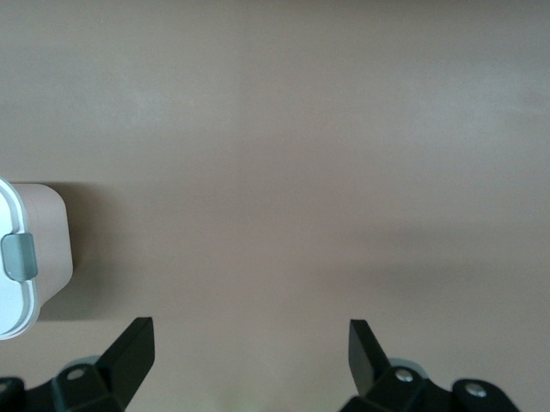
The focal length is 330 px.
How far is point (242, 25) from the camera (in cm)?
54.5
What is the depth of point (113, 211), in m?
0.593
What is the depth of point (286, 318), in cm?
62.8
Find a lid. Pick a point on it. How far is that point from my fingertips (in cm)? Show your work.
Where the fingertips would meet: pixel (255, 328), depth ≈ 16.4 cm
Lid: pixel (20, 308), depth ≈ 44.9 cm
Ahead = object depth - fingertip depth = 44.9 - 16.4 = 28.5 cm
Right of the fingertips ≈ -33.9 cm
Down from the fingertips ≈ 7.8 cm
Total distance = √(ahead² + right² + down²) = √(28.5² + (-33.9)² + 7.8²) = 45.0 cm
